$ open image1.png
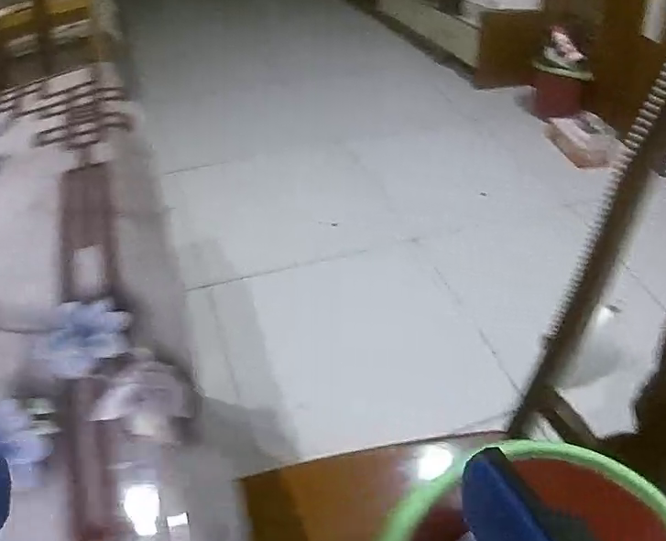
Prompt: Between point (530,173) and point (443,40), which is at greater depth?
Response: point (443,40)

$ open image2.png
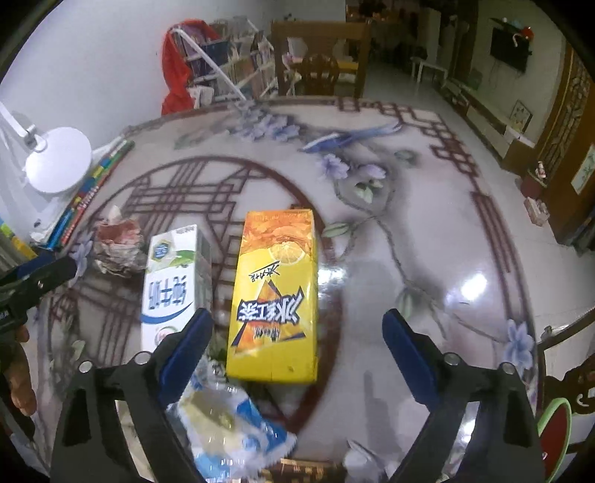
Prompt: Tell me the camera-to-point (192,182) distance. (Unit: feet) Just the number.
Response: 1

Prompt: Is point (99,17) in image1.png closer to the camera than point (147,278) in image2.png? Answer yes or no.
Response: no

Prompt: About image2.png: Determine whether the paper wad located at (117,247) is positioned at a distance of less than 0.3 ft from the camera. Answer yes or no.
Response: no

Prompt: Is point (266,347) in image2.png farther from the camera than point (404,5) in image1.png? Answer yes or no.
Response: no

